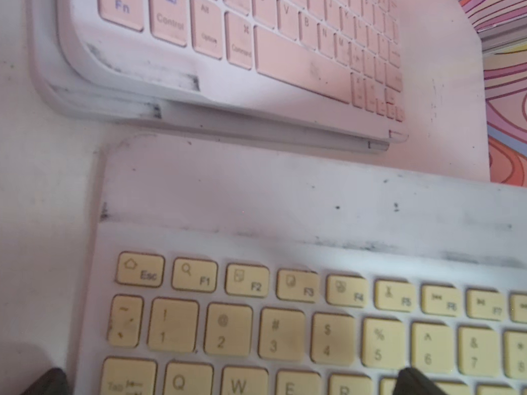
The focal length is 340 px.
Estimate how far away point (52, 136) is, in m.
0.098
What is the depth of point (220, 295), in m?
0.106
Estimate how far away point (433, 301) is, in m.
0.120
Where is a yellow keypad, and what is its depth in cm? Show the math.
Position in the image: (246, 280)
Edge pixels: (225, 278), (269, 282)
Apparent size = √((269 − 225)² + (282 − 278)²) = 44 px
Real size ≈ 1.5 cm
Depth = focal length × real size ÷ apparent size = 340 × 1.5 ÷ 44 = 11.6 cm
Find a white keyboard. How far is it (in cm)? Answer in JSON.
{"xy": [233, 5], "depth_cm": 13.3}
